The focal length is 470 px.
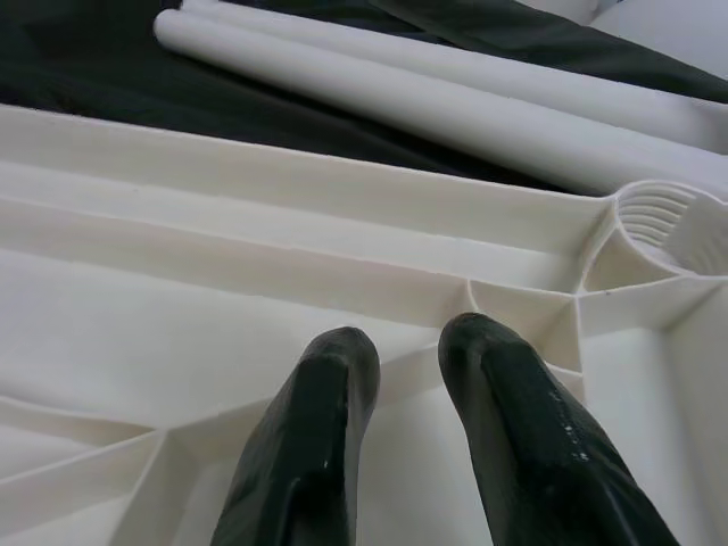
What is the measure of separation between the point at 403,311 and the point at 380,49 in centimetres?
17.3

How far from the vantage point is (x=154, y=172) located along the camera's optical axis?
18.3 centimetres

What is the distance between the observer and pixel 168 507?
0.345 ft

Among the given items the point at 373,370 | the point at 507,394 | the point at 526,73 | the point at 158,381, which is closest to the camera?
the point at 507,394

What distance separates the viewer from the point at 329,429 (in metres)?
0.064

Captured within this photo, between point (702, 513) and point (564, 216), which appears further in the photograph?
point (564, 216)

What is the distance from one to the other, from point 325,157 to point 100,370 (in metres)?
0.099

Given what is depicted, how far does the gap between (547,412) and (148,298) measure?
0.440 ft

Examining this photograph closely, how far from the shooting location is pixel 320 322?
14.7 centimetres

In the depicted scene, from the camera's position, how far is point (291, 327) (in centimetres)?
14.8

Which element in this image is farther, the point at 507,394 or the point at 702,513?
the point at 702,513

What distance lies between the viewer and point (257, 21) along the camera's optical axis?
0.908 ft

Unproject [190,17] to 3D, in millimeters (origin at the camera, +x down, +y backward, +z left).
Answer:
(-153, -277, 106)

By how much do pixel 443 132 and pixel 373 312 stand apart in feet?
0.363

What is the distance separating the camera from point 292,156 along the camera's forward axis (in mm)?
168

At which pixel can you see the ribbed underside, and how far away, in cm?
(171, 331), 14.6 cm

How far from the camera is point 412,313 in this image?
0.467 feet

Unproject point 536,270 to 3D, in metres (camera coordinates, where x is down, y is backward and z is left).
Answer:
(-0.001, -0.160, -0.058)
